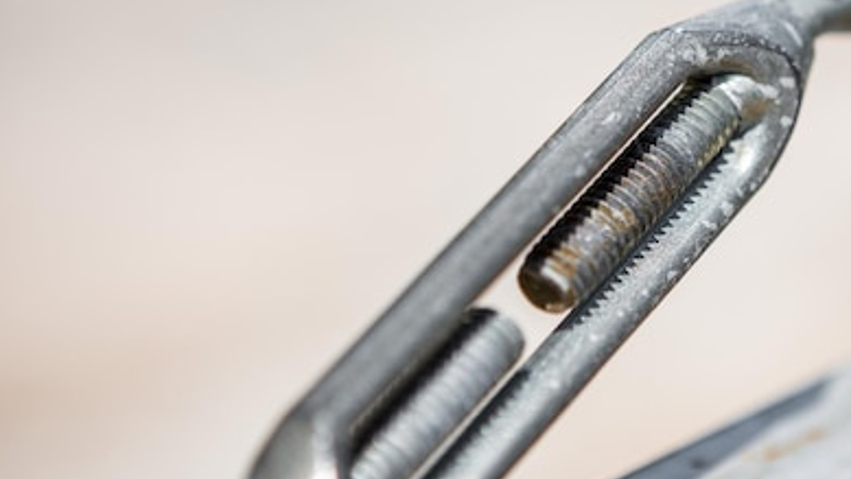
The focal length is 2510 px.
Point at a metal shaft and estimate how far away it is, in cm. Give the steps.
Position in the image: (628, 197)
Endpoints: (532, 300), (727, 95)
Apparent size = sqrt((727 - 532)**2 + (300 - 95)**2) = 283 px
Actual size ~ 3.0 cm
Distance from the camera = focal length * actual size / apparent size = 2510 * 3.0 / 283 = 26.6 cm
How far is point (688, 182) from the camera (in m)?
0.277
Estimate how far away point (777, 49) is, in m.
0.288
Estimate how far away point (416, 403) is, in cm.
25.5
